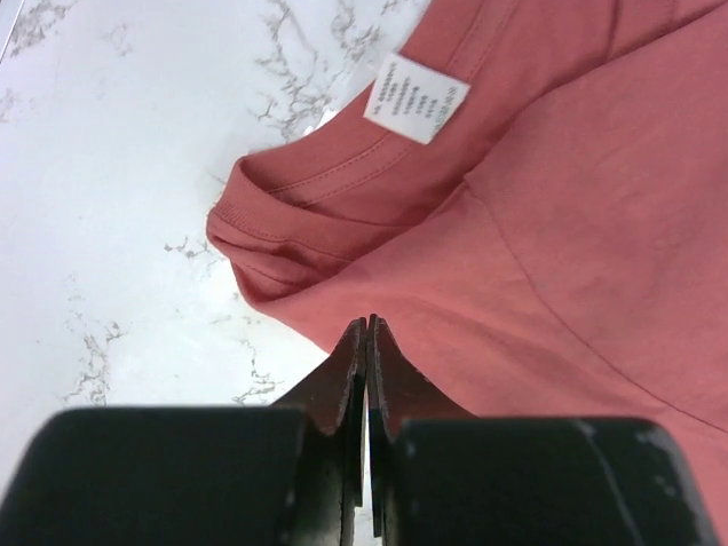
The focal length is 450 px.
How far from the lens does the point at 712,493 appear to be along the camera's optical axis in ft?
0.78

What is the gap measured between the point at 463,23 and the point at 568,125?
0.190ft

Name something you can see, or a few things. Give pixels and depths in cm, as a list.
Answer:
- white label [418, 96]: 17.8 cm

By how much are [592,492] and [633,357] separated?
21.6cm

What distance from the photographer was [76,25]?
0.17 metres

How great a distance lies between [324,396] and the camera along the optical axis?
0.09m

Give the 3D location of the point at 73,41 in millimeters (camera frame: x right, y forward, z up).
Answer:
(-114, 177, 91)

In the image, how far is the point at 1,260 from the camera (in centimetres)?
21.0

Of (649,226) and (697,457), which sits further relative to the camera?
(697,457)

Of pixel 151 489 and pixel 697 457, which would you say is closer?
pixel 151 489

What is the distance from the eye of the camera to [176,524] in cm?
3.0

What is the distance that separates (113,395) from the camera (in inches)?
9.19

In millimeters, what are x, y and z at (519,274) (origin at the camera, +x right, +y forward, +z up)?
(70, 201, -1)

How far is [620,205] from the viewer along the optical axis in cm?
18.9

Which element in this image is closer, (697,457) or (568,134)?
(568,134)

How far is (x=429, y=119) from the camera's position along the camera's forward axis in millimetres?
180

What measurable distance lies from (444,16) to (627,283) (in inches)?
5.48
